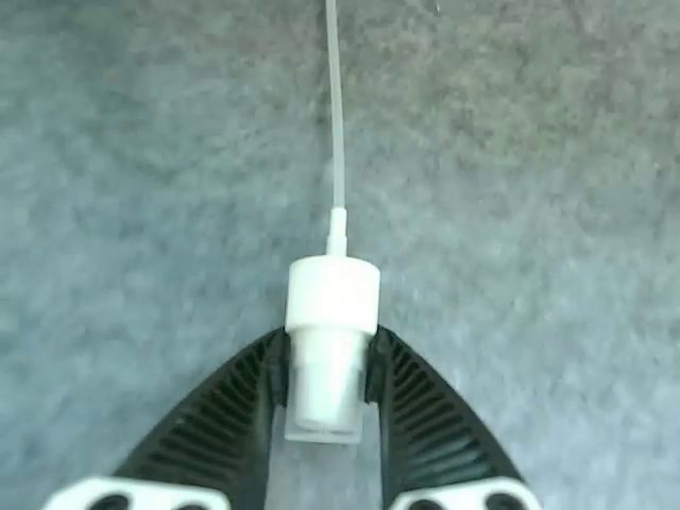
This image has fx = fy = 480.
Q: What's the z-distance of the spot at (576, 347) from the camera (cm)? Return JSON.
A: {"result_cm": 13.2}
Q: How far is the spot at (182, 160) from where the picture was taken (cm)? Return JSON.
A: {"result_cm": 12.9}
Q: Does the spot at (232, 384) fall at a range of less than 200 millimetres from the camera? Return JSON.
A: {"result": true}
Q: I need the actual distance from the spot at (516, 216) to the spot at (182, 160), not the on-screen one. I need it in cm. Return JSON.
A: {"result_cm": 9.4}
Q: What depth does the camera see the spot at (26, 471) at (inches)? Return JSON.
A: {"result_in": 4.4}
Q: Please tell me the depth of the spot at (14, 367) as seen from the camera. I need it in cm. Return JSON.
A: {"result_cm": 11.6}
